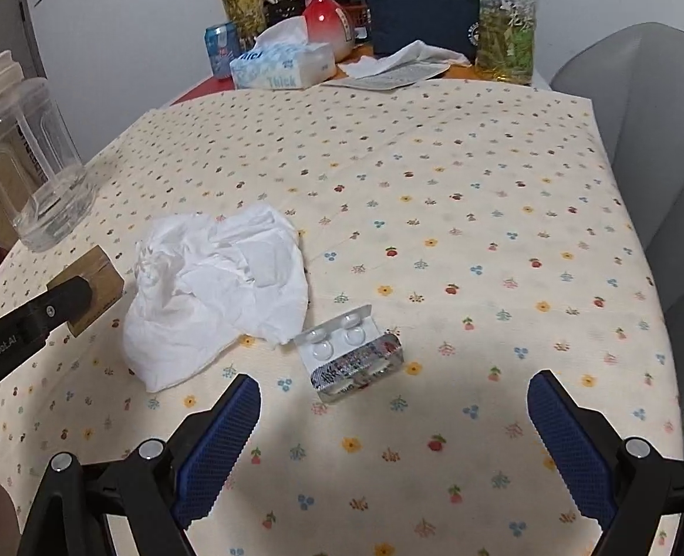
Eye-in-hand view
What's the depth of the box @ (104, 279) in this frame?
The box @ (104, 279) sits about 7.2 inches away.
How far is the spot at pixel (269, 239) from the box @ (104, 279)?
My estimate is 4.3 inches.
I'd like the distance from the camera to the spot at pixel (210, 273).
It's 8.1 inches away.
Tell me how far it is between the spot at pixel (230, 338) and the spot at pixel (419, 504).
Best guess: 5.1 inches.
Say whether the spot at pixel (419, 504) sits closer to the lens than the spot at pixel (269, 239) does. Reply YES or NO.
YES
Would the spot at pixel (117, 324) be farther from the viewpoint than the spot at pixel (127, 114)? Reply YES or NO.
NO
